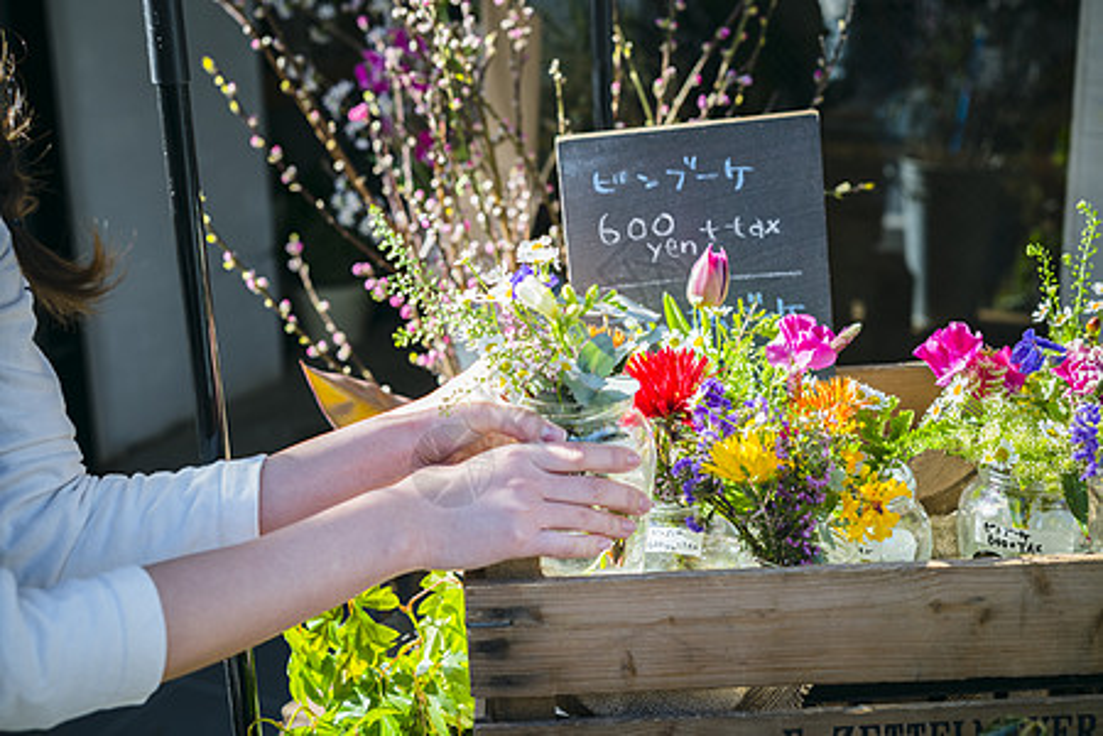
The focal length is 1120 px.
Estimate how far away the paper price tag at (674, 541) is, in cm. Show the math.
Endpoints: (645, 538), (702, 543)
Real size ≈ 5.9 cm
Size in pixels = √((702 - 645)² + (543 - 538)²) = 57 px
Distance = focal length × real size / size in pixels = 1120 × 5.9 / 57 = 115.9 cm
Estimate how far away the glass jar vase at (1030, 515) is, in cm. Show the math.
Endpoints: (956, 524), (1087, 525)
Real size ≈ 13.5 cm
Size in pixels = √((1087 - 956)² + (525 - 524)²) = 131 px
Distance = focal length × real size / size in pixels = 1120 × 13.5 / 131 = 115.4 cm
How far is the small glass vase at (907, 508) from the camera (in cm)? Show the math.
Endpoints: (826, 530), (932, 530)
Real size ≈ 11.2 cm
Size in pixels = 932 - 826 = 106 px
Distance = focal length × real size / size in pixels = 1120 × 11.2 / 106 = 118.3 cm
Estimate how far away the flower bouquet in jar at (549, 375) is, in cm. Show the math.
Endpoints: (536, 239), (633, 573)
Real size ≈ 34.2 cm
Size in pixels = √((633 - 536)² + (573 - 239)²) = 348 px
Distance = focal length × real size / size in pixels = 1120 × 34.2 / 348 = 110.1 cm
